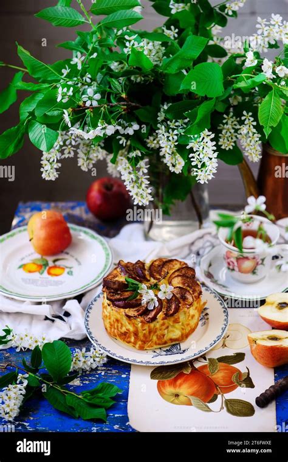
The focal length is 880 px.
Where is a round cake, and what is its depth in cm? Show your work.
Position in the image: (141, 313)
Edge pixels: (103, 309), (200, 297)
Apparent size = sqrt((200 - 103)^2 + (309 - 297)^2) = 98 px
Physical size ≈ 14.8 cm
Depth = focal length * physical size / apparent size = 880 * 14.8 / 98 = 132.9 cm
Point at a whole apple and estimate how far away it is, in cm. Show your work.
Position in the image: (48, 233)
Edge pixels: (45, 210), (52, 254)
Apparent size = sqrt((52 - 45)^2 + (254 - 210)^2) = 45 px
Physical size ≈ 7.9 cm
Depth = focal length * physical size / apparent size = 880 * 7.9 / 45 = 154.5 cm
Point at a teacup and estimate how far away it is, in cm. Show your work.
Position in the image: (250, 257)
Edge pixels: (236, 280), (266, 218)
Apparent size = sqrt((266 - 236)^2 + (280 - 218)^2) = 69 px
Physical size ≈ 11.4 cm
Depth = focal length * physical size / apparent size = 880 * 11.4 / 69 = 145.4 cm
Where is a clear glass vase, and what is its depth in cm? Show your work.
Position in the image: (180, 216)
Edge pixels: (147, 236), (208, 199)
Apparent size = sqrt((208 - 147)^2 + (236 - 199)^2) = 71 px
Physical size ≈ 13.0 cm
Depth = focal length * physical size / apparent size = 880 * 13.0 / 71 = 161.1 cm
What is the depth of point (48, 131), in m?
1.352
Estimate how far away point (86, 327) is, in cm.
137.0
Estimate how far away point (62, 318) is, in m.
1.439
